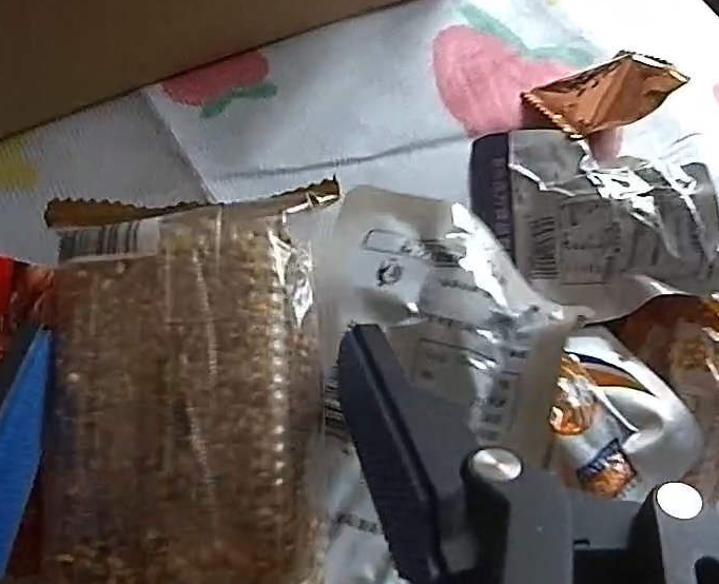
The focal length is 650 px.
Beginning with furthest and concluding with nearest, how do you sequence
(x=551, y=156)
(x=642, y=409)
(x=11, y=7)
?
(x=551, y=156) > (x=642, y=409) > (x=11, y=7)

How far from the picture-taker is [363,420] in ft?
0.318

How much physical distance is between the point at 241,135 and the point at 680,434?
0.147 metres

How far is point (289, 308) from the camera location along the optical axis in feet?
0.338

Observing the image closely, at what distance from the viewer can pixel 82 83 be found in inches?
6.11

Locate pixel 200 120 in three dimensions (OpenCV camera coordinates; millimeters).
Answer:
(-44, -48, 175)

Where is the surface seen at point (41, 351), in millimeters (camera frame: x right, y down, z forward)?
(-49, 11, 93)

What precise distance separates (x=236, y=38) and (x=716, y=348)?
0.169 m

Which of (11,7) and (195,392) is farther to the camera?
(11,7)

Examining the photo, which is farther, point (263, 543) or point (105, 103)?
point (105, 103)

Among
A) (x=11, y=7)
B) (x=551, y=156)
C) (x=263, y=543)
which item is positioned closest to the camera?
(x=263, y=543)

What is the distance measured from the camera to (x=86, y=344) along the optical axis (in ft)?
0.314

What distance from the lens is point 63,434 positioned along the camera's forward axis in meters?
0.091

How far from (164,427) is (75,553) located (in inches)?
0.95

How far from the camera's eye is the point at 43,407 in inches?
3.57

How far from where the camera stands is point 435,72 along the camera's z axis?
208mm

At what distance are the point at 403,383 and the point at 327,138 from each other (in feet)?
0.348

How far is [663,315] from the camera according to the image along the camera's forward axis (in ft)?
0.564

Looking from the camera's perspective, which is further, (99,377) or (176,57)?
(176,57)

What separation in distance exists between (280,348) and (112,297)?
0.028m

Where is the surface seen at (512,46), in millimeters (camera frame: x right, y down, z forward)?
(60, -87, 225)

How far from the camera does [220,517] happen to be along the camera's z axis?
3.49 inches
